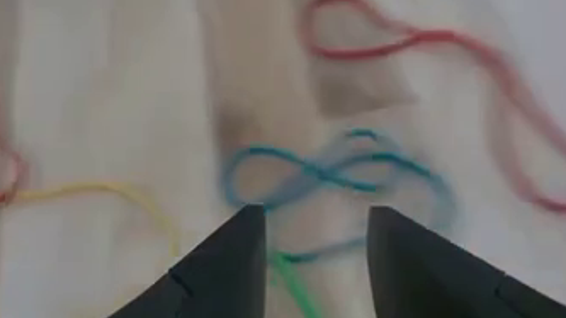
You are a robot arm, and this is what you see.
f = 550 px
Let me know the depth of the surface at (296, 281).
19.7 cm.
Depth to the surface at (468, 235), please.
20.0 cm.
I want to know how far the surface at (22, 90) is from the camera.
24.4 cm.
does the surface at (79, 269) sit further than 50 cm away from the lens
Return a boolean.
False
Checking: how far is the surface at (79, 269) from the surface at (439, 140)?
14.6 cm.
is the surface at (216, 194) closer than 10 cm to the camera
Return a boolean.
False
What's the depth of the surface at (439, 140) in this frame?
21.7 cm.
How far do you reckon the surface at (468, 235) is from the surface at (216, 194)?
9.3 cm.
